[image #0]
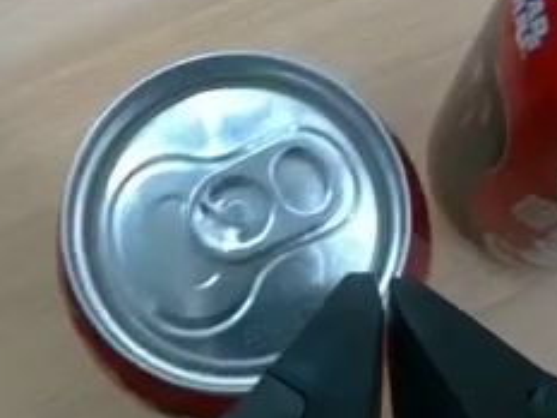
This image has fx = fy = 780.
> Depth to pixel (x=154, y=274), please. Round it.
11 centimeters
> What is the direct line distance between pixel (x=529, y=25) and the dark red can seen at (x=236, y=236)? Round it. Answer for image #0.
7 centimeters
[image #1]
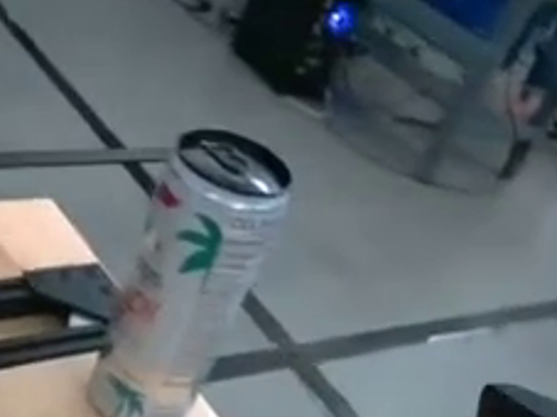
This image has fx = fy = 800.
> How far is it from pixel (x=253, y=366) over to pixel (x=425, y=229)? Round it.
120 centimeters
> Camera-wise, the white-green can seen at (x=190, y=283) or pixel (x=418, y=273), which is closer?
the white-green can seen at (x=190, y=283)
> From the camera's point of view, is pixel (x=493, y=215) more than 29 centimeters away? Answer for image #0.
no
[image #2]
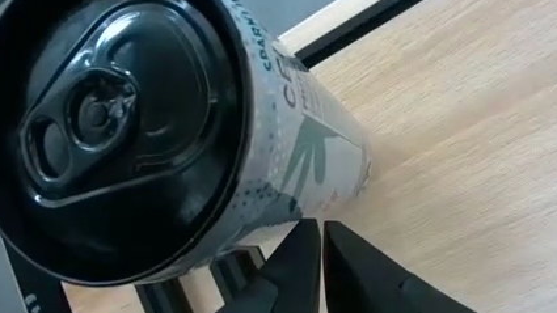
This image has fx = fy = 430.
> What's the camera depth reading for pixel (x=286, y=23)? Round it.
114 centimeters
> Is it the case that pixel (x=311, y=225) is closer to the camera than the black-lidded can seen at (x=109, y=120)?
no
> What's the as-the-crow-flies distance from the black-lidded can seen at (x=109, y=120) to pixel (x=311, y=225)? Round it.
5 centimeters
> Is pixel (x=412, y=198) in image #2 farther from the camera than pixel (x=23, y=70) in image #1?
no
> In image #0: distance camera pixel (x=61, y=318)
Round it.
24 centimeters
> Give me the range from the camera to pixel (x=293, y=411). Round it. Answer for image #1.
183 centimeters
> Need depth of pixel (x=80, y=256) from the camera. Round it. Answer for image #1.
58 centimeters
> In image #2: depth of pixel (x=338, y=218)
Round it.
21 centimeters
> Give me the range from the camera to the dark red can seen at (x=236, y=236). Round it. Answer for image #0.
12 centimeters
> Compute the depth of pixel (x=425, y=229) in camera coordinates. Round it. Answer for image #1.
292 centimeters
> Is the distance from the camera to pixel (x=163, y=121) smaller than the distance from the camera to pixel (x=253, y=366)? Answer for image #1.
no
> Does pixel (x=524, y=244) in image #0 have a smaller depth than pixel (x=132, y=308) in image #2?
yes
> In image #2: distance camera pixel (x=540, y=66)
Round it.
19 centimeters
